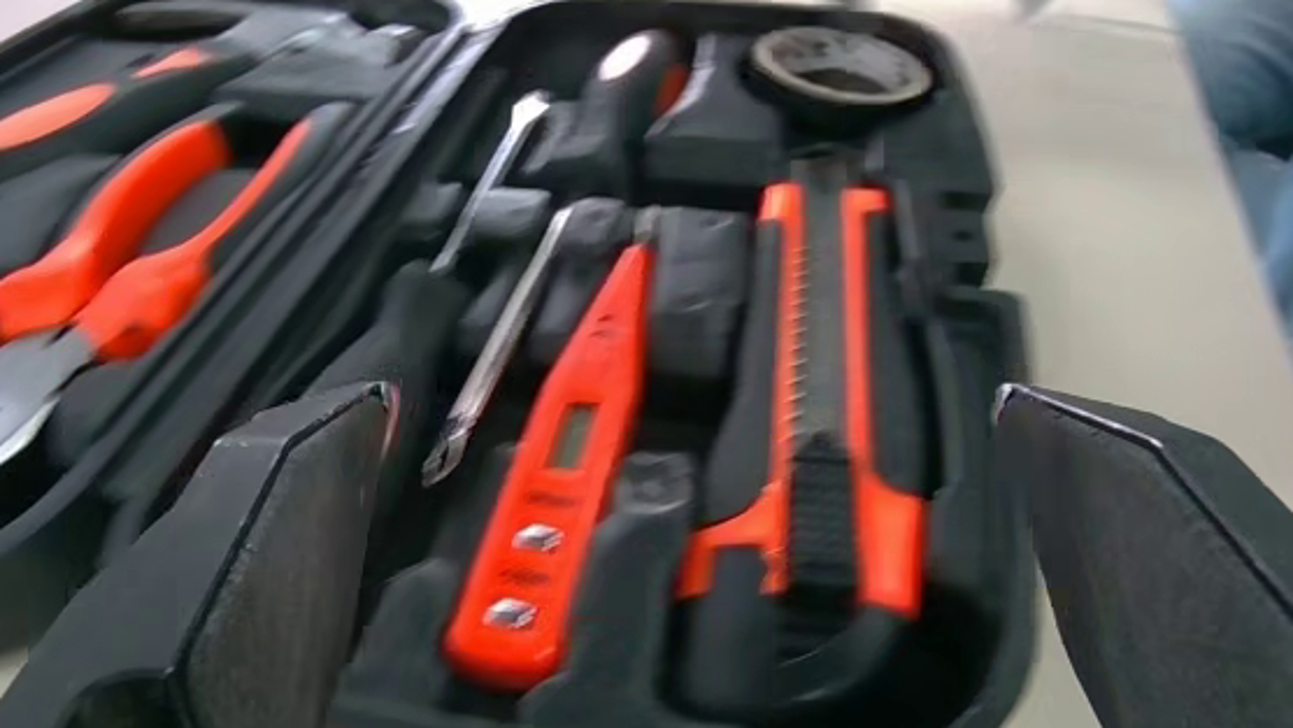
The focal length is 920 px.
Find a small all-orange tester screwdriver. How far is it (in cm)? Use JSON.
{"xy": [508, 633], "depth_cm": 13.5}
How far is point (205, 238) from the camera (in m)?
0.199
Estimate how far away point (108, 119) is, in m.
0.243
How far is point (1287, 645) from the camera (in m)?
0.060
